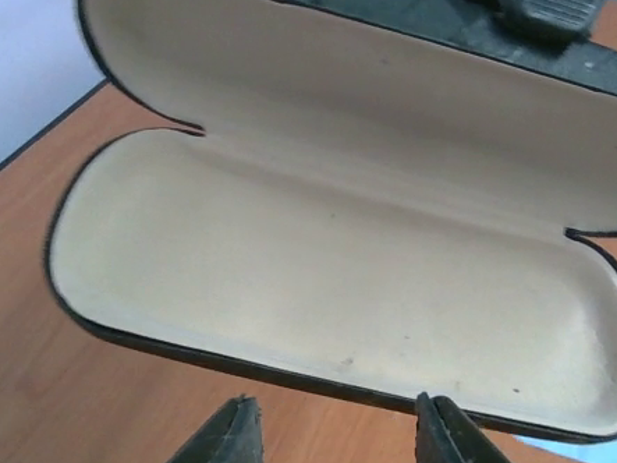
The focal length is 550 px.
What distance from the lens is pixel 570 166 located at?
13.4 cm

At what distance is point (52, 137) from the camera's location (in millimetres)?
556

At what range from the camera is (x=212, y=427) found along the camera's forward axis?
8.1 centimetres

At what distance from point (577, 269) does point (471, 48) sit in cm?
8.9

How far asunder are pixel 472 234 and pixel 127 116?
19.16 inches

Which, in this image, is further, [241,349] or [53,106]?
[53,106]

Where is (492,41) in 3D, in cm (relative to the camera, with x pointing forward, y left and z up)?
(10.4, -3.6, 3.7)

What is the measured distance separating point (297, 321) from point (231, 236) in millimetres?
32

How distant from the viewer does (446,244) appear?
163 mm

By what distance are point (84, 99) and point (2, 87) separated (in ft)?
0.281

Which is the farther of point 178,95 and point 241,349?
point 178,95

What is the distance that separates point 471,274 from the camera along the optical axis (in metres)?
0.159

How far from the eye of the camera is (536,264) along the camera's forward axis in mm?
162

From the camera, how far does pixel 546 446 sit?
1.020ft

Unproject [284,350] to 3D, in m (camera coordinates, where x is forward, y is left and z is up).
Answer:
(0.126, 0.005, -0.027)

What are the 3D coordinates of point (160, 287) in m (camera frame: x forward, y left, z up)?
(0.132, 0.035, -0.014)

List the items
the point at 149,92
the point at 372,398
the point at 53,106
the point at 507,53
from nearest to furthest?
the point at 507,53 < the point at 372,398 < the point at 149,92 < the point at 53,106

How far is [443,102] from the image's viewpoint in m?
0.125

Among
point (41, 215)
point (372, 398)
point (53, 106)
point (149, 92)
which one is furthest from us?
point (53, 106)

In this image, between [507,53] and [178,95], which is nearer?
[507,53]

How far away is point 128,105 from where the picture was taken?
1.920ft

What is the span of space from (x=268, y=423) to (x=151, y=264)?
0.748ft

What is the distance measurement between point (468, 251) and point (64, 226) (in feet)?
0.369
